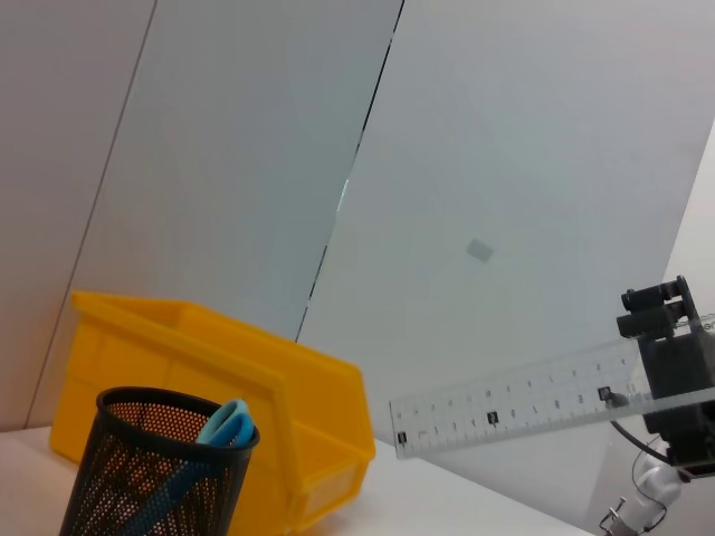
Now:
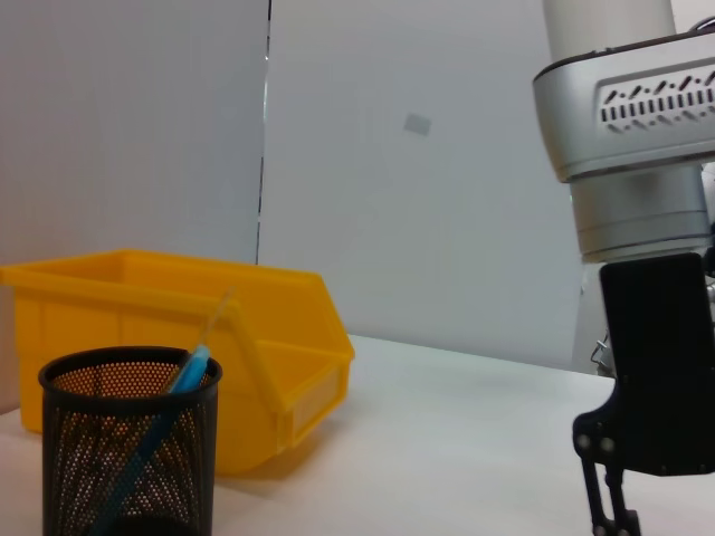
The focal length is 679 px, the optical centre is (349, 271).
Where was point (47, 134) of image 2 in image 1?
[149, 183]
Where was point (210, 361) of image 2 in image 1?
[251, 425]
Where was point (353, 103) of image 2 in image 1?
[424, 217]
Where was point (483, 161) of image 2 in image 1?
[535, 299]
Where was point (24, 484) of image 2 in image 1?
[39, 500]
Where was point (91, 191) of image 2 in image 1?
[170, 242]
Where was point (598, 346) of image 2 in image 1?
[609, 514]
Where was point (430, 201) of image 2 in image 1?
[476, 325]
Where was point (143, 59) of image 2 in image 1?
[248, 138]
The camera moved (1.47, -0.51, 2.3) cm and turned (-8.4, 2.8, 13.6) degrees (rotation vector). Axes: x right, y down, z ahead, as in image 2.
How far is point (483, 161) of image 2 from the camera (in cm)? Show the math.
Match in image 1: (535, 299)
Lens distortion: small
Without the rotation = (535, 299) rotated by (8.4, -2.8, -13.6) degrees = (491, 160)
Parallax in x = 491 − 483 = 8 px, too small to triangulate
Estimated depth ≈ 79.1 cm
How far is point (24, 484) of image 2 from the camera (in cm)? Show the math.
Match in image 1: (39, 500)
Lens distortion: small
Without the rotation = (39, 500) rotated by (8.4, -2.8, -13.6) degrees = (63, 466)
Parallax in x = 63 − 24 = 39 px
Pixels from centre = 63 − 349 = -286 px
Depth = (focal length × move right − pixels from centre × move ahead) / parallax = (679 × 1.47 − (-286) × 2.3) / 39 = (998.13 − (-657.8)) / 39 = 1655.93 / 39 = 42.5 cm
